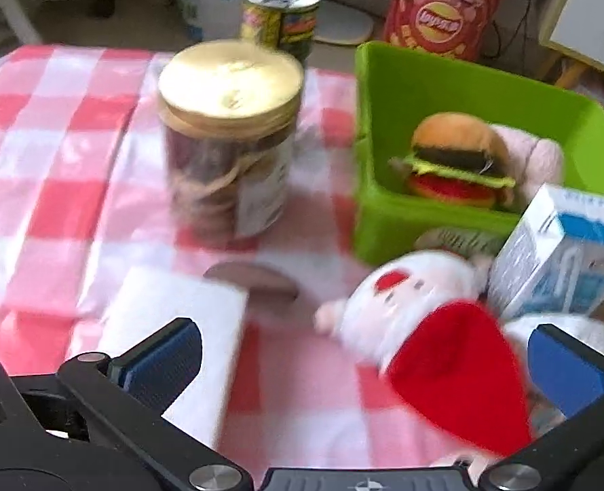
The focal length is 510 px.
Between the spot at pixel (x=597, y=89) and the spot at pixel (x=391, y=62), which is at greater depth?
The spot at pixel (x=597, y=89).
Tell me the distance from the viewpoint to the spot at pixel (x=503, y=259). Answer in millimetres. No need to be exact.
286 millimetres.
Find the difference in distance from the camera, the spot at pixel (x=101, y=39) versus the spot at pixel (x=109, y=63). Answer in millimetres. No need to be exact.
614 millimetres.
Along the viewing direction, how far away is the spot at pixel (x=302, y=157)? Answer in millimetres. No need to be exact.
396 millimetres.
Depth of the spot at pixel (x=581, y=62) from the viewer? Answer in millimetres. No need to be exact.
920 millimetres.
Measure the straight-line distance from the spot at pixel (x=597, y=89) to the spot at pixel (x=302, y=157). Answer in millimetres. No need to be exact.
963 millimetres.
